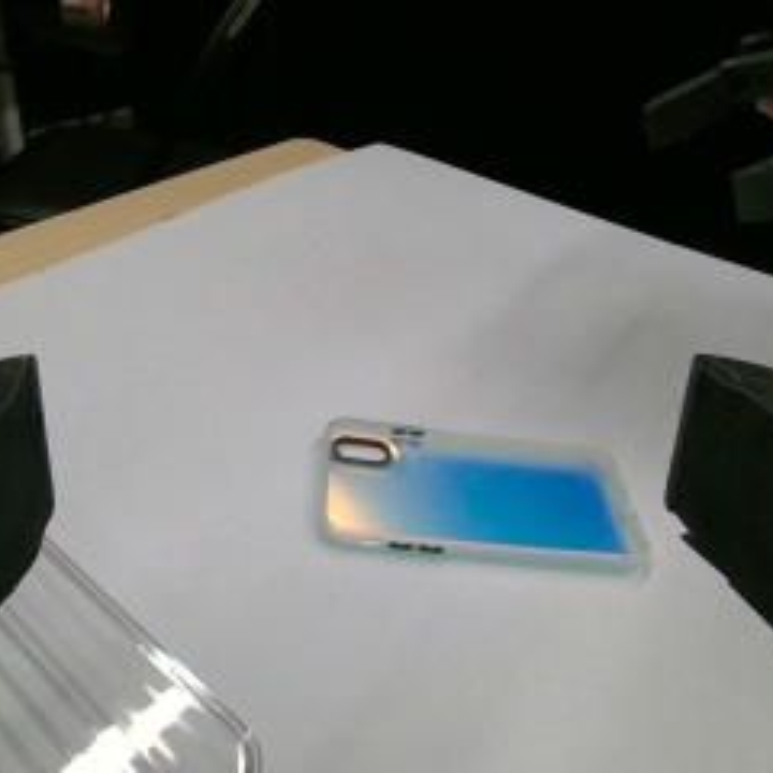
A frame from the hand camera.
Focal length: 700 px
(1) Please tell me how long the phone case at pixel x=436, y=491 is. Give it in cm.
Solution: 14.8 cm
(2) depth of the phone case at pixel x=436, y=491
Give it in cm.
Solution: 33.5 cm
